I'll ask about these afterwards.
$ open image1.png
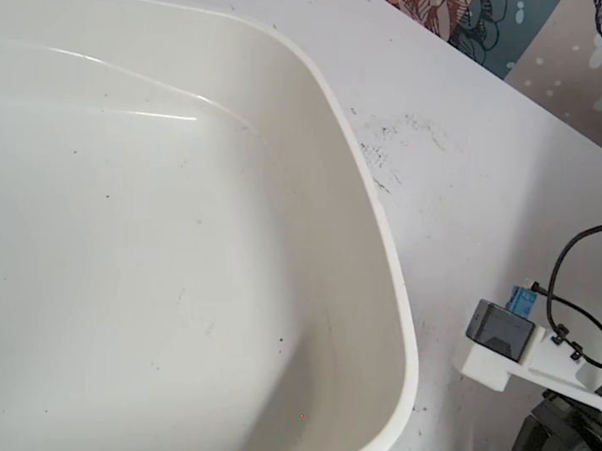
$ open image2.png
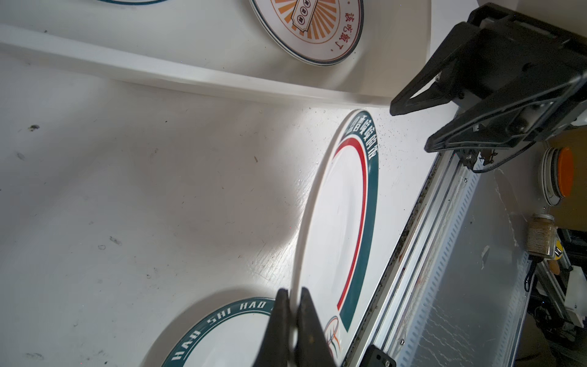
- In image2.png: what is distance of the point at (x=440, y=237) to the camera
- 43.1 cm
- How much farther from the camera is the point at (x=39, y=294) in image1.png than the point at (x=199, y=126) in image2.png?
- 12.8 cm
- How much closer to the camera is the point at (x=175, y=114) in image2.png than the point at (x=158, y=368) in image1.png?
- 13.6 cm
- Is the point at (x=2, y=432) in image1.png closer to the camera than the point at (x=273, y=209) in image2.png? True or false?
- false
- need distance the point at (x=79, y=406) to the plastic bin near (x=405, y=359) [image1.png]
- 19.1 cm
